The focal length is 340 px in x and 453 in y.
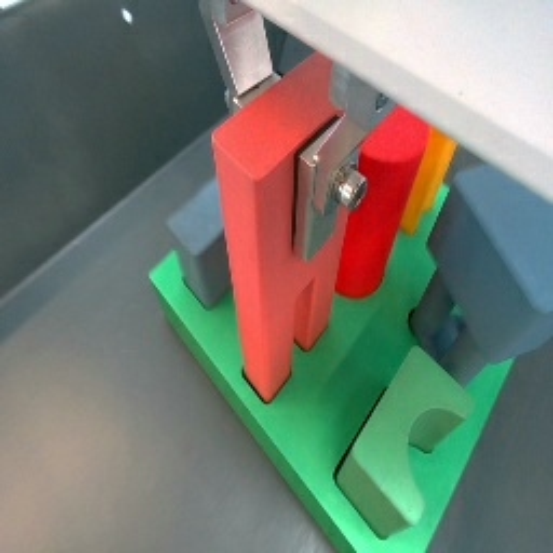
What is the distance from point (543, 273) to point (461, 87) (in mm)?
115

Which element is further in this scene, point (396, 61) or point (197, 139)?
point (197, 139)

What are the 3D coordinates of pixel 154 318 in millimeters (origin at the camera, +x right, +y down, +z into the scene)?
(-105, 29, 305)

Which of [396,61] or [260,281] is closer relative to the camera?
[396,61]

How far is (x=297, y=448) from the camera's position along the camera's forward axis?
208 millimetres

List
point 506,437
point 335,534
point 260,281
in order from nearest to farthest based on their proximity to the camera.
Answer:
point 260,281
point 335,534
point 506,437

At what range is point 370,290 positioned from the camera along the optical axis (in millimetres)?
250

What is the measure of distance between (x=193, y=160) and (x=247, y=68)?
0.924 ft

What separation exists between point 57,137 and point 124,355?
0.537ft

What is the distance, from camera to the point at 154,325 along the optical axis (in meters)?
0.30

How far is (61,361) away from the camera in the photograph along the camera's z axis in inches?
11.35

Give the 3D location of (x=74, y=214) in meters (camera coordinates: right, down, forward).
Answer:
(-0.198, -0.047, 0.339)

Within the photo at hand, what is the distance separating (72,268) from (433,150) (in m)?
0.33

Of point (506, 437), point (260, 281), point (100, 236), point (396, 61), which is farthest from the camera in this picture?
point (100, 236)

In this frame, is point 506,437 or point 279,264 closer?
point 279,264

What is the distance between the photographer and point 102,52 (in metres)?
0.31

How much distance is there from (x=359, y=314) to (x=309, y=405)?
0.07m

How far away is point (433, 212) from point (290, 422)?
18.5 cm

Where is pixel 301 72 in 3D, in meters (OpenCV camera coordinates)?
(0.012, -0.060, 0.132)

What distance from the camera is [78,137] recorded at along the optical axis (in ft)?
1.05

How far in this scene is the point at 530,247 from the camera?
146mm

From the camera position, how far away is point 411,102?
0.07 metres

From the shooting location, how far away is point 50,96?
11.58 inches
